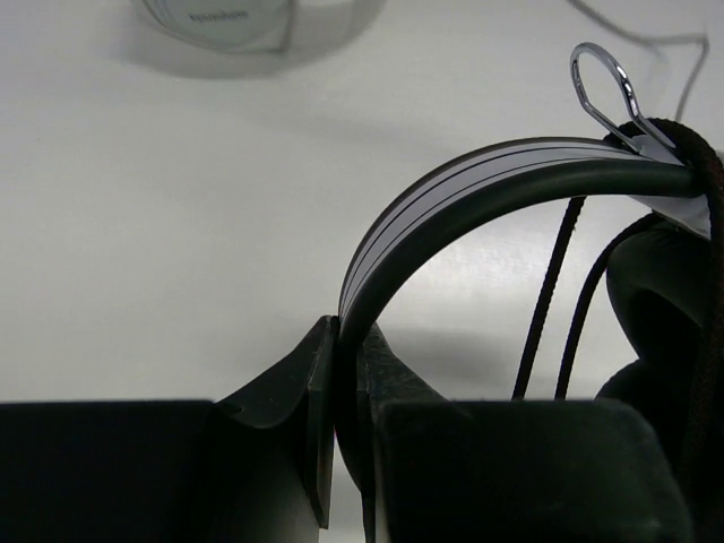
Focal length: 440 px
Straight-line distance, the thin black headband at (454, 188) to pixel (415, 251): 0.020 m.
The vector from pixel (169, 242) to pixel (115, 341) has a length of 0.073 m.
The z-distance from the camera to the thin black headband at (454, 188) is 0.110 m.
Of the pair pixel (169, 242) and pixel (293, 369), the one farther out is pixel (169, 242).
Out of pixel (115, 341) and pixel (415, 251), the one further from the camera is pixel (115, 341).
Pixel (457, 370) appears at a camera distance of 0.299 m.
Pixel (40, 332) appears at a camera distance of 0.288 m.
